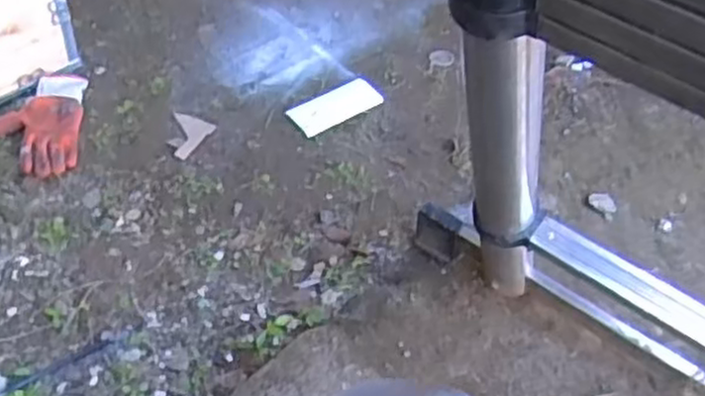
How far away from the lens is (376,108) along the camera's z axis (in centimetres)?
129.7

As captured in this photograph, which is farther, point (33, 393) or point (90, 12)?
point (90, 12)

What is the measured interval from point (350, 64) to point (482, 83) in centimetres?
76.7

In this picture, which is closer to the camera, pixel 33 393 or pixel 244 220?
pixel 33 393

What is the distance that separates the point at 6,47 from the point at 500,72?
36.22 inches

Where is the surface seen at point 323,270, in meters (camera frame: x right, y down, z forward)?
(-0.042, 0.105, 1.070)

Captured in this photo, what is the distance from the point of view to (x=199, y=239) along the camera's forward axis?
109.4 cm

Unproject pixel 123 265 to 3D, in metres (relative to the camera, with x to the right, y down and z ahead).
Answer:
(-0.326, 0.096, 1.057)

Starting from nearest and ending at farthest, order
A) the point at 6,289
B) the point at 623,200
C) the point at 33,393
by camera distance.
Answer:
the point at 33,393
the point at 6,289
the point at 623,200

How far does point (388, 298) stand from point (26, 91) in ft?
2.359

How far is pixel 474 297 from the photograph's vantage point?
3.354 feet

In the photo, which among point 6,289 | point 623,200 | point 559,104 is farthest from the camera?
point 559,104

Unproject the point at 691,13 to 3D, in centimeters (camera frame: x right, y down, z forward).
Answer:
(19.4, -10.6, 42.5)

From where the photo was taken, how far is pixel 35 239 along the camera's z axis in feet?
3.575

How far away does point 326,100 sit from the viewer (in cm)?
128.4

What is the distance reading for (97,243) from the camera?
1.084 metres

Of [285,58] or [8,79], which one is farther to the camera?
[285,58]

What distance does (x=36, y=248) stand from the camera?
1.079m

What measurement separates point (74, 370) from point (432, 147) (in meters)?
0.637

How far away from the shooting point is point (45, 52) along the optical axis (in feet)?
4.125

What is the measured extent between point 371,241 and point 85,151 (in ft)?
1.590

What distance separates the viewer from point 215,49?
1.367 meters

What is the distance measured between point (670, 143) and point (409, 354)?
0.609m
